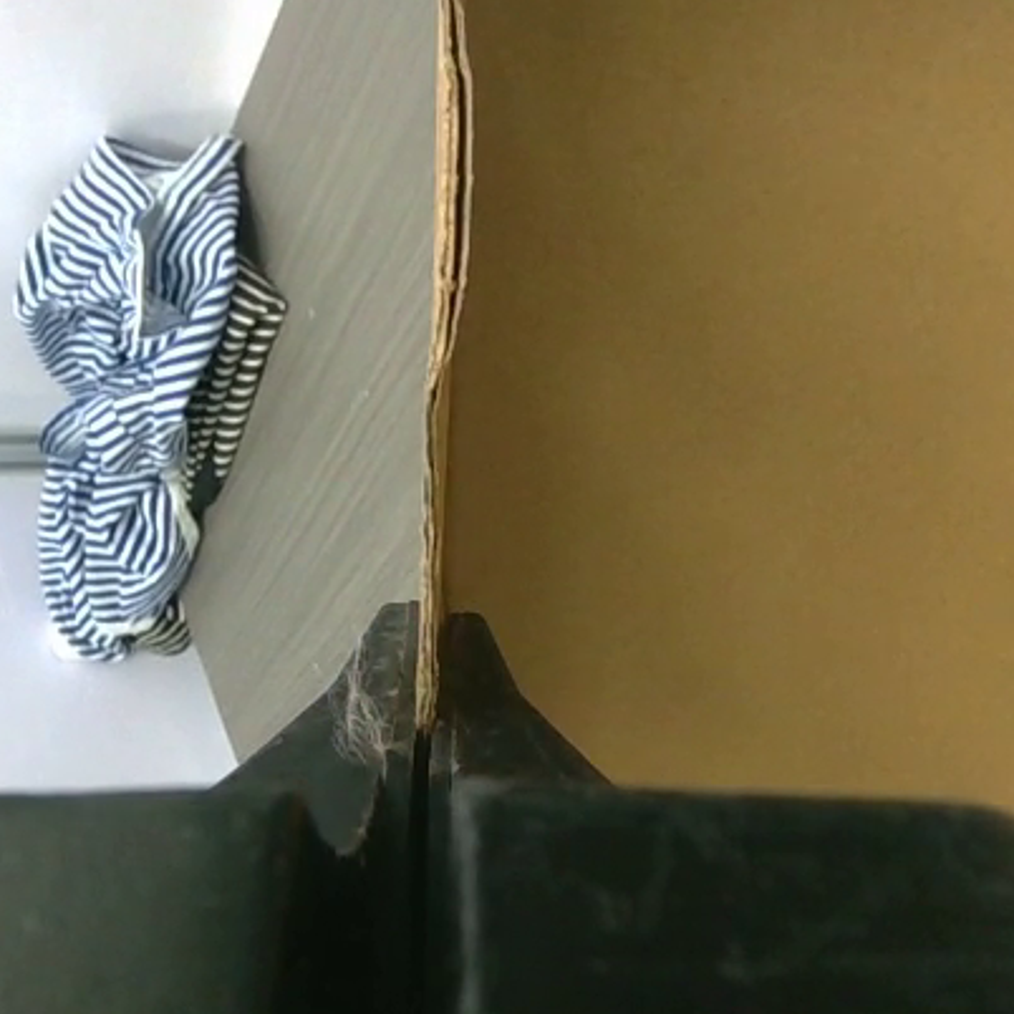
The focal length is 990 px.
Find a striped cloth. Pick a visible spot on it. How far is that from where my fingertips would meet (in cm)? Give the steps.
Where the fingertips would meet: at (415, 619), depth ≈ 14.9 cm
Striped cloth: at (145, 311), depth ≈ 58.5 cm
Ahead = object depth - fingertip depth = 58.5 - 14.9 = 43.6 cm
Right of the fingertips ≈ -16.7 cm
Down from the fingertips ≈ -13.2 cm
Straight-line distance = √(ahead² + right² + down²) = √(43.6² + (-16.7)² + (-13.2)²) = 48.5 cm
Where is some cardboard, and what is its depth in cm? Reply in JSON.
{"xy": [836, 301], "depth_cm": 16.9}
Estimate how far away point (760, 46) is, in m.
0.16
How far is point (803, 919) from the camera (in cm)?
3.2
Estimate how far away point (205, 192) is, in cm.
59.0
